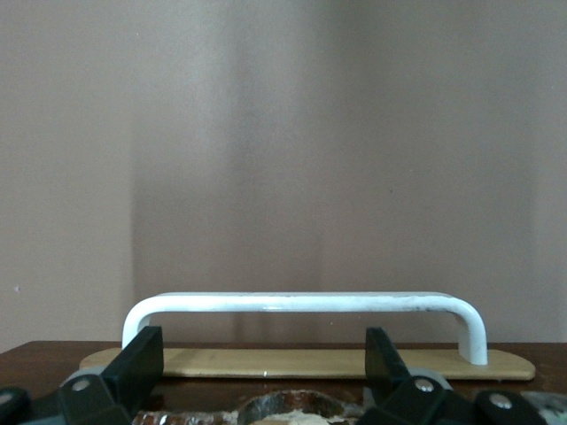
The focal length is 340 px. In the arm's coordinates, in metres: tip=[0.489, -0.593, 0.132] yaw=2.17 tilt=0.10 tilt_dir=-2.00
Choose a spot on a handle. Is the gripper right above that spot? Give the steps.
Handle: pixel (301, 302)
Spot straight below the gripper: (265, 344)
Offset right in the image ~ 0.017 m
Offset up in the image ~ 0.022 m
Image right, in the arm's axes = (cos(yaw), sin(yaw)) = (cos(2.17), sin(2.17)) = (-0.564, 0.826)
Image up, in the arm's axes = (-sin(yaw), cos(yaw)) = (-0.826, -0.564)
Move = offset right * image right + offset up * image up = 0.017 * (-0.564, 0.826) + 0.022 * (-0.826, -0.564) = (-0.028, 0.002) m
Goal = tip + move = (0.489, -0.593) + (-0.028, 0.002) = (0.461, -0.591) m
Length of the move = sqrt((-0.028)**2 + 0.002**2) = 0.028 m
Lined up (within 0.02 m)? 0.028 >= 0.02, so no
